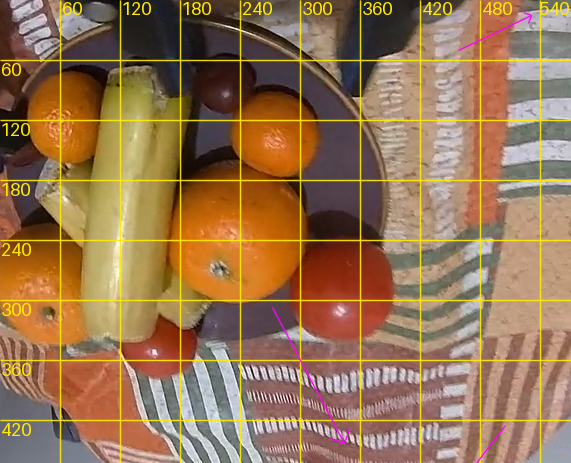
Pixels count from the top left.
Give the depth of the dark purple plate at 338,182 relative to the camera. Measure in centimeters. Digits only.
17.0
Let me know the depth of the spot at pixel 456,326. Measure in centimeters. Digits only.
24.5
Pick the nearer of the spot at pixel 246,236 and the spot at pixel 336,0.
spot at pixel 336,0
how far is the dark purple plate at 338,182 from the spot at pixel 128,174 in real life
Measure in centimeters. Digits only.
8.9
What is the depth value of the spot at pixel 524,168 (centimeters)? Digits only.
17.9
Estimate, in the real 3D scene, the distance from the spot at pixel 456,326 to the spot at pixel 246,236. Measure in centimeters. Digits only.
17.6
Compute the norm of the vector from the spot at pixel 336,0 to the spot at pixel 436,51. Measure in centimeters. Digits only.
4.4
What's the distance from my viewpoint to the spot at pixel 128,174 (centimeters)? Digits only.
12.5
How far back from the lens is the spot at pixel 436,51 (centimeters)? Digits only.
13.2
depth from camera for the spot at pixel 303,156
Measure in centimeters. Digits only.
14.1
